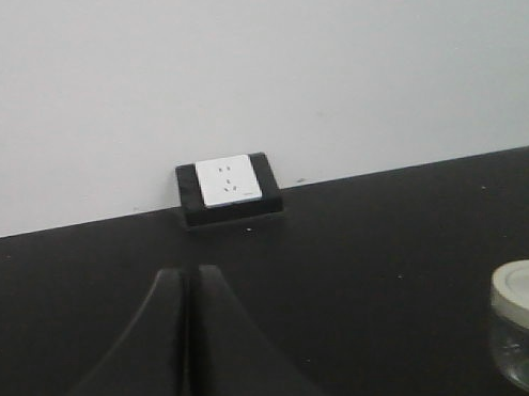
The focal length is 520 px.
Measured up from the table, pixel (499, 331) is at 5 cm.
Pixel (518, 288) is 9 cm above the table.
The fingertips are 26 cm off the table.
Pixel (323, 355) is 0 cm above the table.
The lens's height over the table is 33 cm.
